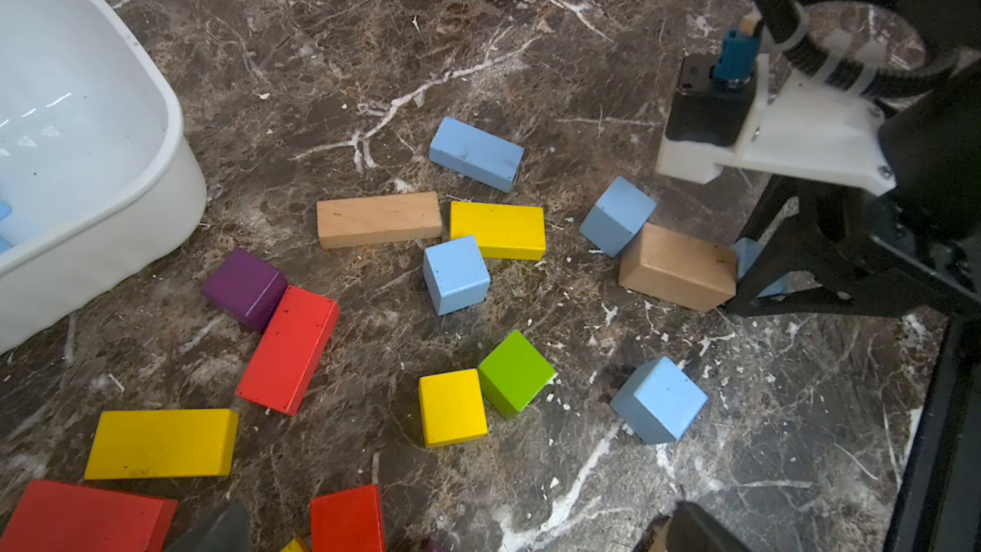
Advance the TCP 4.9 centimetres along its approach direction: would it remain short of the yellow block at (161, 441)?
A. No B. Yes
B
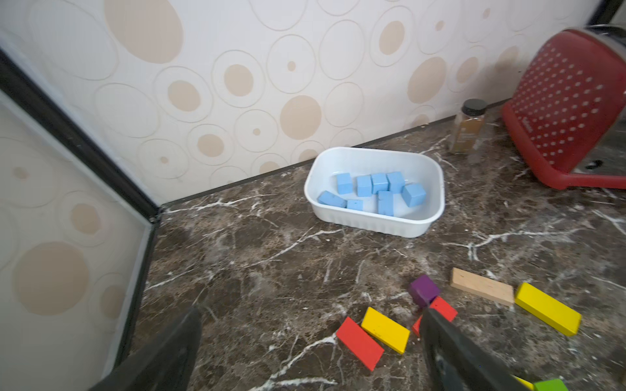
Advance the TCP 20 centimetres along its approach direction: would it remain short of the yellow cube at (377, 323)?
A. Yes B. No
B
